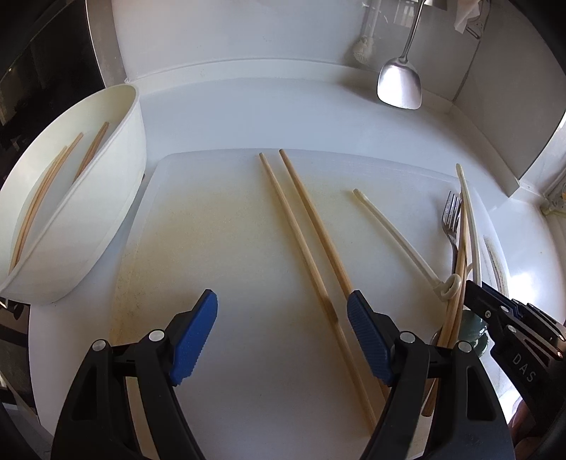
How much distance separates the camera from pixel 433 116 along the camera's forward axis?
1.076 ft

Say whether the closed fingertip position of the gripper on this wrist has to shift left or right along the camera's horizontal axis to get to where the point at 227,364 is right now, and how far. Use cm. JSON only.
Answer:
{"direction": "left", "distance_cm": 3.2}

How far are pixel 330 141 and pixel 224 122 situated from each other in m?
0.131

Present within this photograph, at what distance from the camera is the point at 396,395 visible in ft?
0.144

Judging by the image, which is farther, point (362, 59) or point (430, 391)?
point (362, 59)

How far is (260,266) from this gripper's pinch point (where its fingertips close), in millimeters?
23

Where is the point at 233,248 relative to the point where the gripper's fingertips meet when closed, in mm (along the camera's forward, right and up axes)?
(13, -33, 27)

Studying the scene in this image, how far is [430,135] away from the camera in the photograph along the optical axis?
0.277 metres

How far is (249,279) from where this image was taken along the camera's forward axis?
0.441 feet

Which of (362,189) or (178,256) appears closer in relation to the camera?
(178,256)

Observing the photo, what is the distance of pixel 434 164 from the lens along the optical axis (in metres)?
0.232

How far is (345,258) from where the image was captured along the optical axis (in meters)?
0.145

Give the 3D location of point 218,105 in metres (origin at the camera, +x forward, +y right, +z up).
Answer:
(0.257, -0.091, 0.184)

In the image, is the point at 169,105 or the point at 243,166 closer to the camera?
the point at 243,166

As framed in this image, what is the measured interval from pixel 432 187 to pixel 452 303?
0.138m

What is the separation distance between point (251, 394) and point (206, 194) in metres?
0.147

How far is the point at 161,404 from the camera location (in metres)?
0.039

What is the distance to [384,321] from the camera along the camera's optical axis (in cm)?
8.2

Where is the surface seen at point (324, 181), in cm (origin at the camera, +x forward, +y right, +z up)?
(17.9, 3.5, 4.7)

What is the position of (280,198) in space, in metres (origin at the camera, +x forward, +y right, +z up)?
(0.166, -0.002, 0.030)

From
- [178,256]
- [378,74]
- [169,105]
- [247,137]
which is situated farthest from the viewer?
[378,74]

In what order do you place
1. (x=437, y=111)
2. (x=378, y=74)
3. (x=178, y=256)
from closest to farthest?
(x=178, y=256) → (x=378, y=74) → (x=437, y=111)

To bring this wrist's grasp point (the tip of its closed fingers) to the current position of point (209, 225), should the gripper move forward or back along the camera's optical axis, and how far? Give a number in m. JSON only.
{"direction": "forward", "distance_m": 0.021}

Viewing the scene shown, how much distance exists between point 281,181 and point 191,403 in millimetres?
176

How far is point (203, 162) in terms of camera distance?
18.4 cm

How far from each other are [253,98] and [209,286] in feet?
0.899

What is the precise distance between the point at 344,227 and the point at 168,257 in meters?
0.130
